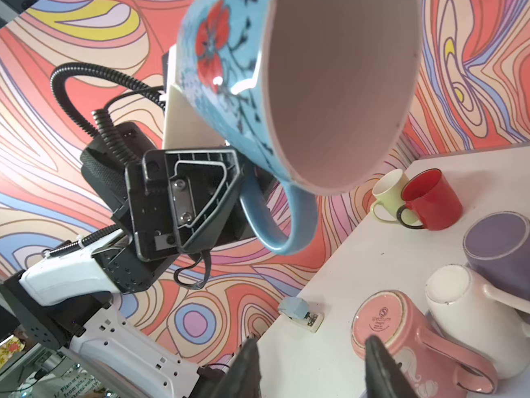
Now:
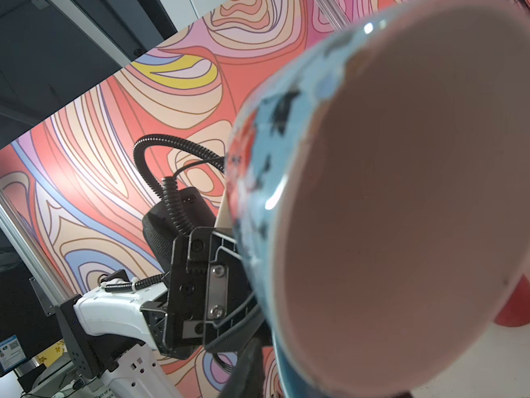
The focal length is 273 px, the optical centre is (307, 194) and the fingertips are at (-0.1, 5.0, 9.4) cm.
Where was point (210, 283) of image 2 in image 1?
[174, 196]
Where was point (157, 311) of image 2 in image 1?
[109, 249]
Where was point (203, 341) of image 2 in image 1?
[178, 246]
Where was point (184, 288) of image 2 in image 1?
[146, 210]
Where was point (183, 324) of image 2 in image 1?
[154, 239]
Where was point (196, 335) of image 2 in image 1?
[169, 245]
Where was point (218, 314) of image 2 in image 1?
[188, 218]
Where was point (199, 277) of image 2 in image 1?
[159, 198]
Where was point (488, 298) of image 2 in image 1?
[388, 134]
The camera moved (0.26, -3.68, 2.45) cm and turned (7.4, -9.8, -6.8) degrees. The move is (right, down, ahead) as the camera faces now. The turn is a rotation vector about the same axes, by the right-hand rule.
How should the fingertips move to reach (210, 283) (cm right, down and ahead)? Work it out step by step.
Same point in image 1: (174, 196)
Lens distortion: small, but non-square pixels can throw off triangulation
Depth ≈ 16.3 cm
Right of the camera ≈ -5.7 cm
Down from the camera ≈ 4.9 cm
From the fingertips = (right, down, depth) - fingertips = (-5.7, 4.9, 16.3) - (-0.1, 5.0, 9.4) = (-5.6, -0.1, 6.9) cm
Between the fingers? no
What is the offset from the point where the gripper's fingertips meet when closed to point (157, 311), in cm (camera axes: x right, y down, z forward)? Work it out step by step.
Same point in image 1: (109, 249)
Lens distortion: small, but non-square pixels can throw off triangulation
Depth ≈ 27.2 cm
Right of the camera ≈ -14.9 cm
Down from the camera ≈ 10.8 cm
From the fingertips = (right, down, depth) - fingertips = (-14.9, 10.8, 27.2) - (-0.1, 5.0, 9.4) = (-14.8, 5.8, 17.8) cm
Between the fingers? no
